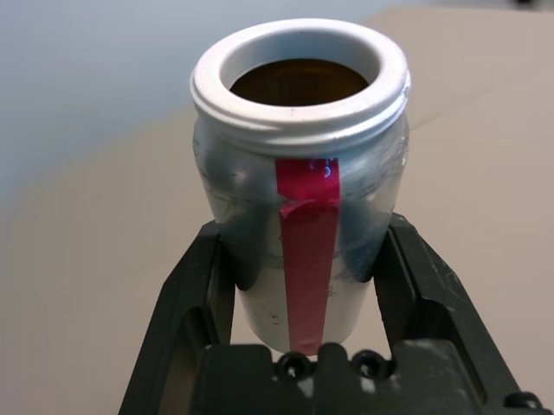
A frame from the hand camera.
Tell me the distance from the viewpoint to the spot at pixel (409, 331). Measure in inches. Reply in plain English. Somewhere near 3.2 inches.
Find how much deeper the spot at pixel (140, 258) is than the spot at pixel (497, 280) in this image. Measure in inches. Reply in plain English. Depth difference is 6.2 inches.
In this photo, does the spot at pixel (479, 251) lie less than 9 inches from the point the shot was taken from? Return a boolean. false
What's the depth of the spot at pixel (223, 118) in this frame? Measure in inches. Reply in plain English. Somewhere near 2.6 inches.
So how far is the spot at pixel (140, 258) from the spot at pixel (169, 351)? Measure in inches. Reply in plain English. Straight line: 15.6 inches.
How far do you reckon the spot at pixel (479, 251) is from the spot at pixel (497, 280)? Measure in inches. Reply in plain English. About 1.3 inches apart.
